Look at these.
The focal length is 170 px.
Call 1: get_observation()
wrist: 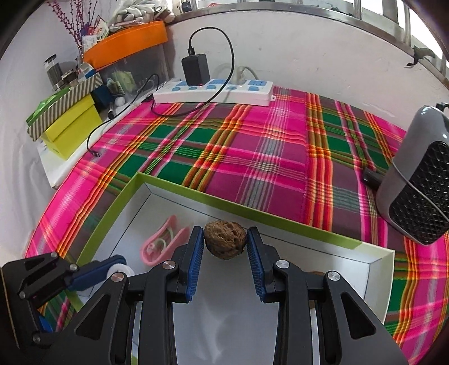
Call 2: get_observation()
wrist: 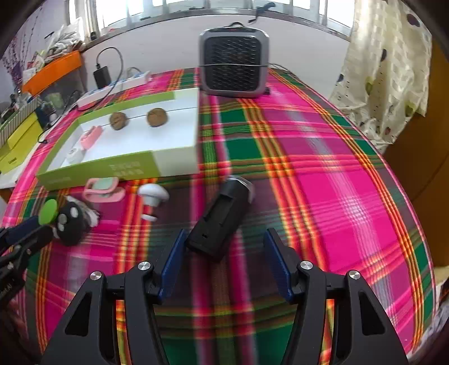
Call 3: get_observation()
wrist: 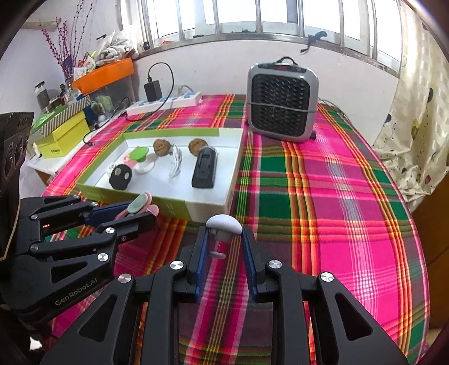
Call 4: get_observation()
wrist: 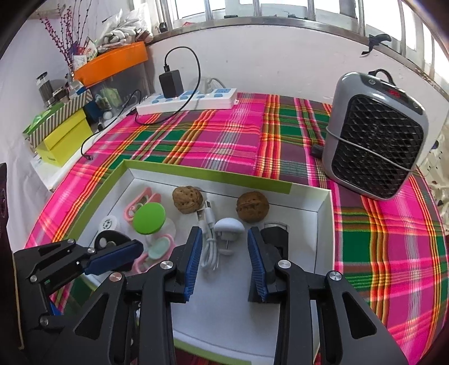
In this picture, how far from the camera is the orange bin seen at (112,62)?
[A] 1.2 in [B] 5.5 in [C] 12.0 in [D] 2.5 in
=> C
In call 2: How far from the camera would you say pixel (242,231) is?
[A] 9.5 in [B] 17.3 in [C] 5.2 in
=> C
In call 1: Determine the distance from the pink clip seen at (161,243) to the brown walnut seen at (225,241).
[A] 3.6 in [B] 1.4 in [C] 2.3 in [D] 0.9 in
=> C
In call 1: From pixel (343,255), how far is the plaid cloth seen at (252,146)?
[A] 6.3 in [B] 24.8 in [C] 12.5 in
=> A
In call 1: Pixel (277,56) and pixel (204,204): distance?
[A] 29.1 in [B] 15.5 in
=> B
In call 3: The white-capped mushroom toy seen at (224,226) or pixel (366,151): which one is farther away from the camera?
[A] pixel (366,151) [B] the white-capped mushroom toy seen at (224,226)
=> A
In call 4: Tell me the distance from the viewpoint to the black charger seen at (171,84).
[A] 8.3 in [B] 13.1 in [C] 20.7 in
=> B
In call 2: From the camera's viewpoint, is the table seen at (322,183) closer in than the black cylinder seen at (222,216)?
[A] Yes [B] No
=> B
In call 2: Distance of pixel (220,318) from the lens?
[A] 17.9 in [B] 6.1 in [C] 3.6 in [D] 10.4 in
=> C
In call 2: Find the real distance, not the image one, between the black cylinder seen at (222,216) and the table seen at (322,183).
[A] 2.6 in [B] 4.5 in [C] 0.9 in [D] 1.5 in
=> B
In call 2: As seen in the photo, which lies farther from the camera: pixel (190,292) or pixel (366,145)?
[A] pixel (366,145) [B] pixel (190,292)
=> A
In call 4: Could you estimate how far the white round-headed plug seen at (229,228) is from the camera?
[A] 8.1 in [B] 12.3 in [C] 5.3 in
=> C
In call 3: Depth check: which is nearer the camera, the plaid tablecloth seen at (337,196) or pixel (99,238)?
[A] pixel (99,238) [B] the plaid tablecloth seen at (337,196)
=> A
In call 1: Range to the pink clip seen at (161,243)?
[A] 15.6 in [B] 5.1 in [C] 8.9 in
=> B
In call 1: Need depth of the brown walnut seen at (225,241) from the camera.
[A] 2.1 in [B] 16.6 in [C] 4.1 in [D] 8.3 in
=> C
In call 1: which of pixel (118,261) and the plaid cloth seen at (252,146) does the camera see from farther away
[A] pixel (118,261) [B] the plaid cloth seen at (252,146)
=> B
